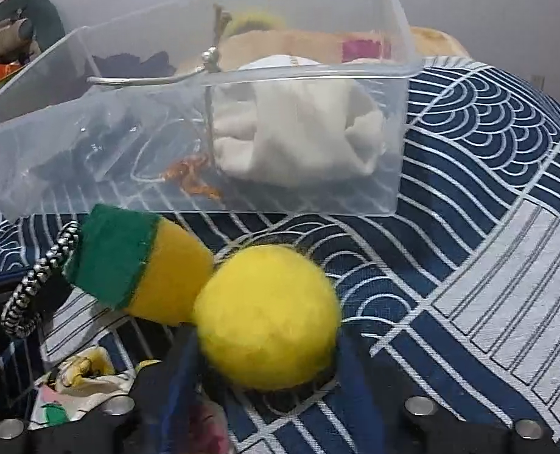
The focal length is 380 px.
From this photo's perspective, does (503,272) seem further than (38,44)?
No

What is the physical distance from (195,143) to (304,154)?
1.69 inches

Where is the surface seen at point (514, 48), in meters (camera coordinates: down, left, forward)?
(-0.792, -1.026, 1.280)

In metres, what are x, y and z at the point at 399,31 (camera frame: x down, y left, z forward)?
(-0.077, -0.047, 0.129)

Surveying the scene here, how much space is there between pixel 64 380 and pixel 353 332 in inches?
3.97

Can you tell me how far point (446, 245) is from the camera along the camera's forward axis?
0.146 metres

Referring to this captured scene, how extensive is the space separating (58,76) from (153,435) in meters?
0.288

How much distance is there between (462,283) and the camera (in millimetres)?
134

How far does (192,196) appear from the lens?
17.2cm

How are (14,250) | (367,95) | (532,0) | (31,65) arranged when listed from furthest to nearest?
(532,0) > (31,65) > (14,250) > (367,95)

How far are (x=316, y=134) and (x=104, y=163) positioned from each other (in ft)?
0.328

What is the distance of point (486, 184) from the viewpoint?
6.18 inches

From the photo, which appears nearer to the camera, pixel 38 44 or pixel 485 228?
pixel 485 228

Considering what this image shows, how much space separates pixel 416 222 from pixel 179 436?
12.3 centimetres

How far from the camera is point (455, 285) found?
0.135 meters

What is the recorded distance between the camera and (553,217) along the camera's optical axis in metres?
0.135

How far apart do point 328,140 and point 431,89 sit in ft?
0.377

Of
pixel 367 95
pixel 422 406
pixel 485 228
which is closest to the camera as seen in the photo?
pixel 422 406

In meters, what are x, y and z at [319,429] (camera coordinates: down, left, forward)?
(0.067, -0.014, 0.112)

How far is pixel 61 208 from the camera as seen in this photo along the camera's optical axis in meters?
0.201

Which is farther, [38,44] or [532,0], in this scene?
[38,44]

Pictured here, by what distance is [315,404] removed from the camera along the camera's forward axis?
0.118 m

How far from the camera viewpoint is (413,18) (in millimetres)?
1300
